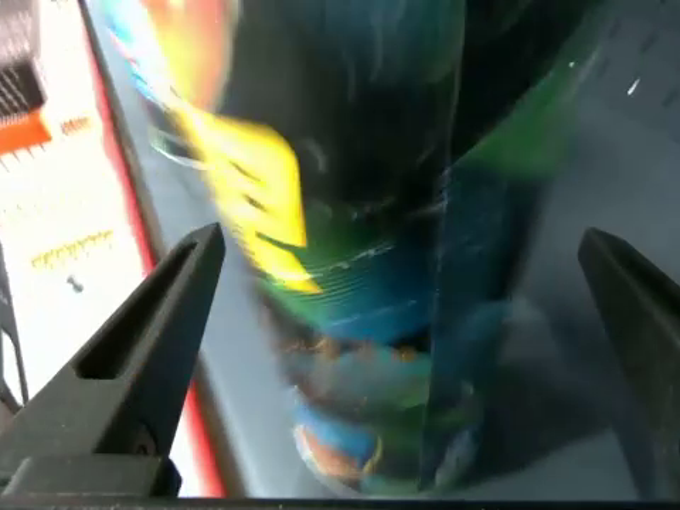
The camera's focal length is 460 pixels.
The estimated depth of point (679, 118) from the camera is 8.6 inches.
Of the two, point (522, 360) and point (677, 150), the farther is point (677, 150).
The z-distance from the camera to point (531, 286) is 7.9 inches.
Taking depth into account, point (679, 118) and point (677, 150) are 0.6 inches apart.
